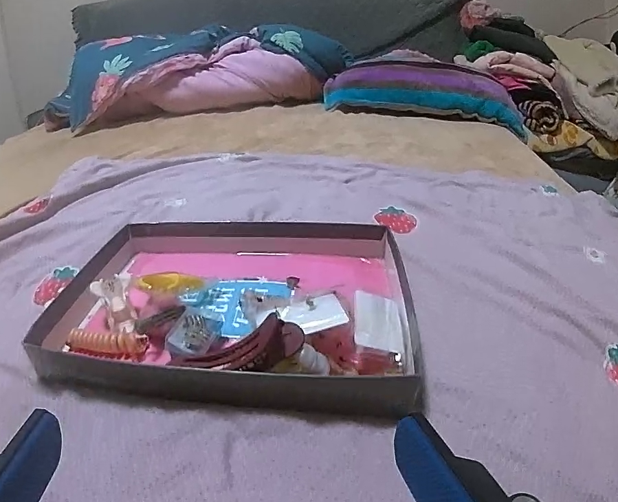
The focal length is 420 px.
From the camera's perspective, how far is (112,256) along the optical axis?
0.432 meters

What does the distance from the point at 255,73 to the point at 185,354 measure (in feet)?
4.039

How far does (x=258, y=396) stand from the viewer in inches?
10.64

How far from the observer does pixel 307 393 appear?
26.6cm

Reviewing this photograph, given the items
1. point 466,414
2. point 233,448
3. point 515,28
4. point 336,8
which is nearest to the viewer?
point 233,448

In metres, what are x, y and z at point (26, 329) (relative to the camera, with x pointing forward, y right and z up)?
(0.344, -0.276, -0.073)

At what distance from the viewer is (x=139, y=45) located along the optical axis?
4.333ft

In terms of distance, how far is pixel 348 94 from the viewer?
1231 millimetres

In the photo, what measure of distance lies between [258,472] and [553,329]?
0.295 metres

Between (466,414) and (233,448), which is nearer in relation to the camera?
(233,448)

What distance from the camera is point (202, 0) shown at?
1911 mm

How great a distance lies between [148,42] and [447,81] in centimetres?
103.9

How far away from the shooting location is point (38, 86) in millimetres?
2322

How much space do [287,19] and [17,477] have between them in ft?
7.239

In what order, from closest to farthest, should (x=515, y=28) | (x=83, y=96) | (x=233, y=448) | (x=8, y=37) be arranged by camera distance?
1. (x=233, y=448)
2. (x=83, y=96)
3. (x=515, y=28)
4. (x=8, y=37)

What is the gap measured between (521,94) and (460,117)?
48.0cm

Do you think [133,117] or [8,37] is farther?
[8,37]

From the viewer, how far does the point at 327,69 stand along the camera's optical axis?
135.2 cm

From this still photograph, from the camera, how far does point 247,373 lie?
0.260 meters

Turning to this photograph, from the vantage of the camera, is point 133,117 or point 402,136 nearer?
point 402,136

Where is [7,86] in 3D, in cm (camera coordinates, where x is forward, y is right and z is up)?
(226.3, -202.9, 125.3)

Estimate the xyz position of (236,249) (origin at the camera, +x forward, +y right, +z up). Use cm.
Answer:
(47.3, -8.1, 0.2)

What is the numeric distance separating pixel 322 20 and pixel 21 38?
2027mm
